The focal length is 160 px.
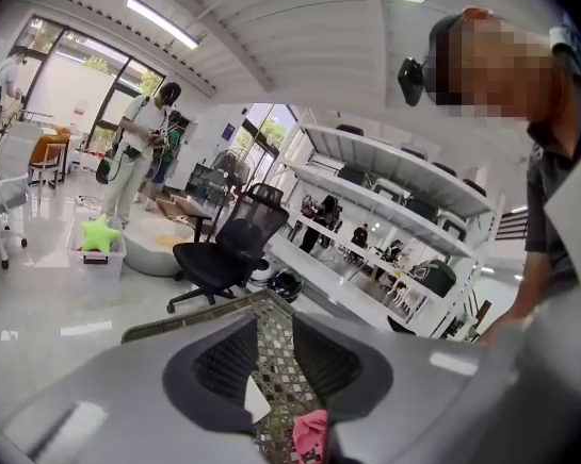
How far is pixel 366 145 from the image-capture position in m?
1.260

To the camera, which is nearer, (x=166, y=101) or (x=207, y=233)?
(x=166, y=101)

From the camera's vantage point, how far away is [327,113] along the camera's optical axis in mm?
5325

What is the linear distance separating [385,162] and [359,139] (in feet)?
1.194

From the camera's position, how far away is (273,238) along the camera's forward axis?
1.767 m

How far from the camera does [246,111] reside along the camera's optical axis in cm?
396.1

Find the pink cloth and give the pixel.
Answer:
(310, 436)

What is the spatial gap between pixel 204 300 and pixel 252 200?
96.8 centimetres

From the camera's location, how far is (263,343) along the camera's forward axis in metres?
0.441

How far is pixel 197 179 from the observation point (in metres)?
3.575

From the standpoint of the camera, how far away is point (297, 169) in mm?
1522

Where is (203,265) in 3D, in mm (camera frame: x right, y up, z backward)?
(-591, -229, -981)

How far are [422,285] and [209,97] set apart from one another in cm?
494.4

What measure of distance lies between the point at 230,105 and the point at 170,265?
4.358 m

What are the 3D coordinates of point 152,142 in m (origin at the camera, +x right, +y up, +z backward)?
(-1.205, 0.823, -1.028)

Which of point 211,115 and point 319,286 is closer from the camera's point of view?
point 319,286

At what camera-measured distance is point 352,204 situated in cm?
179.5
